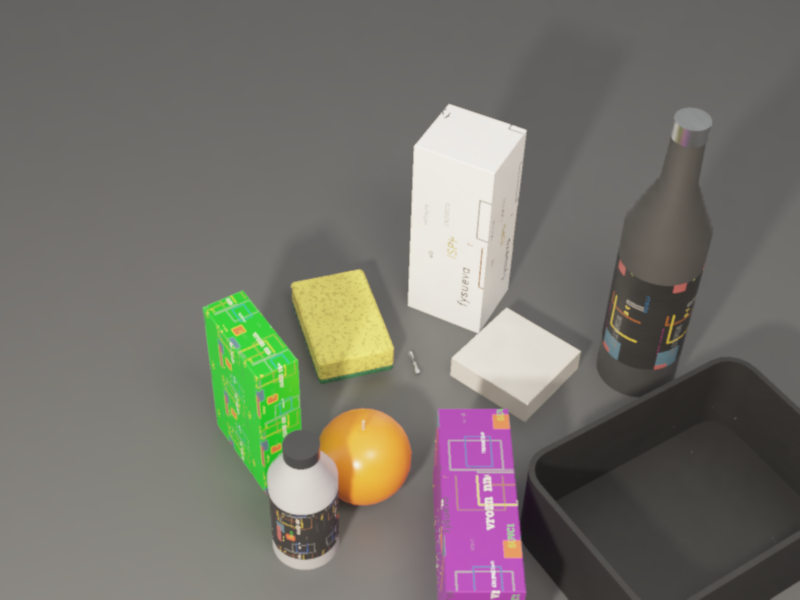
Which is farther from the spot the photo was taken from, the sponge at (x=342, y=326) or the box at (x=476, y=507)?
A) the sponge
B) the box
A
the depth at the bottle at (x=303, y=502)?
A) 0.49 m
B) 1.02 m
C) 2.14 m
B
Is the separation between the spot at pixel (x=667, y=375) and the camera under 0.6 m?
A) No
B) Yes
A
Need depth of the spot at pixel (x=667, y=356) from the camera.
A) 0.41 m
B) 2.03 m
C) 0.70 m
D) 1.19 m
D
